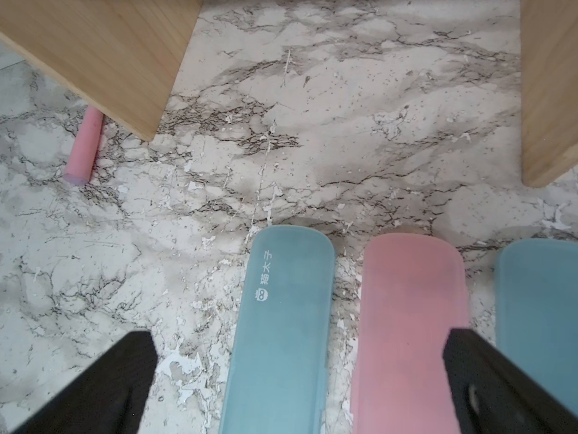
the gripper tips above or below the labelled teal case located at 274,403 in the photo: above
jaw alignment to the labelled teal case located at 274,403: left by 1.3 centimeters / down by 16.2 centimeters
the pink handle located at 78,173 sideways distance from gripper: left by 24.1 centimeters
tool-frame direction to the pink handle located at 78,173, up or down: down
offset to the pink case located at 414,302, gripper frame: right by 9.0 centimeters / down by 9.4 centimeters / forward by 10.5 centimeters
